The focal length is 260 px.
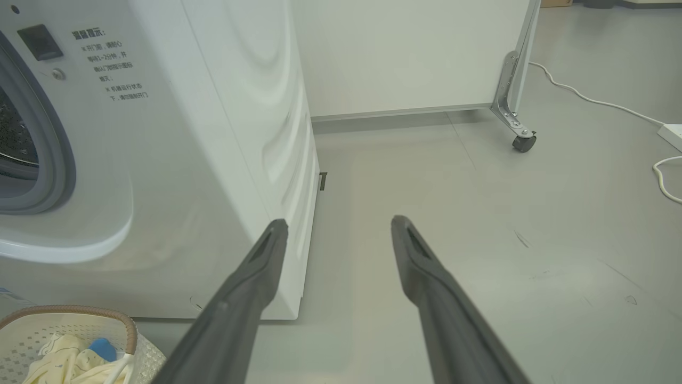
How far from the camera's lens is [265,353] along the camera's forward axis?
1.438 feet

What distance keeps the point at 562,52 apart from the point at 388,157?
46.73 inches

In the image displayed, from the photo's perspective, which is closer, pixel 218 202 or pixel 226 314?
pixel 226 314

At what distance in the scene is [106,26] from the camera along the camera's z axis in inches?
5.91

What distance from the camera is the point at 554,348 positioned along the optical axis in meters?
0.41

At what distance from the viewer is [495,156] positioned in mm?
759

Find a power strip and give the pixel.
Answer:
[673, 134]

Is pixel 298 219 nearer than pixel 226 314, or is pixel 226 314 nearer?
pixel 226 314

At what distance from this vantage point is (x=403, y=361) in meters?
0.41

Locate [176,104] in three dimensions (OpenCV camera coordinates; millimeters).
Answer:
(-122, -63, 186)

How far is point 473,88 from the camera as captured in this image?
0.79 metres

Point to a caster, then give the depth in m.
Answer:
(522,141), 0.741 m

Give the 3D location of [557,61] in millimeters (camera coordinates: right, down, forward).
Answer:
(996, -603, 1160)

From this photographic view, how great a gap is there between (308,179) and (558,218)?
58.7 centimetres

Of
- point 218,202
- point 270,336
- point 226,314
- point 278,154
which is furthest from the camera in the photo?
point 270,336

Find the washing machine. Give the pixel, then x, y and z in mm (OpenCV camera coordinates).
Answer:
(186,160), at (-134, -26, 219)

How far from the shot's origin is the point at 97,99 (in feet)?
0.59

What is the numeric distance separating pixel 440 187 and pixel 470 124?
339mm

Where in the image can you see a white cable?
[586, 98]

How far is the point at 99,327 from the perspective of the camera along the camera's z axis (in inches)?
15.43

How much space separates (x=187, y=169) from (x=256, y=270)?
189 mm
